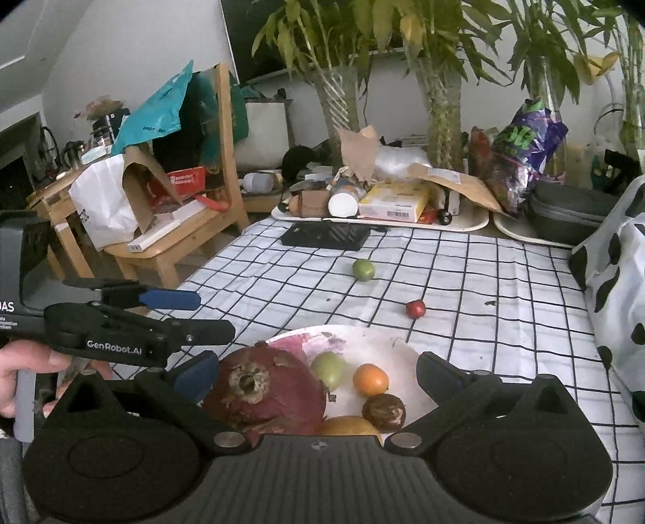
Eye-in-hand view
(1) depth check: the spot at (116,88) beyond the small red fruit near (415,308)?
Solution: yep
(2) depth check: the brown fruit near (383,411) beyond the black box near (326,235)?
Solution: nope
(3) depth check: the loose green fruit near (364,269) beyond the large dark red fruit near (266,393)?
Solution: yep
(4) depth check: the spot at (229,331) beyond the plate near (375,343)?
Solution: nope
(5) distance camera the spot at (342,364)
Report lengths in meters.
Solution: 0.256 meters
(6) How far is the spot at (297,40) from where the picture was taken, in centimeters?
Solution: 53.2 centimeters
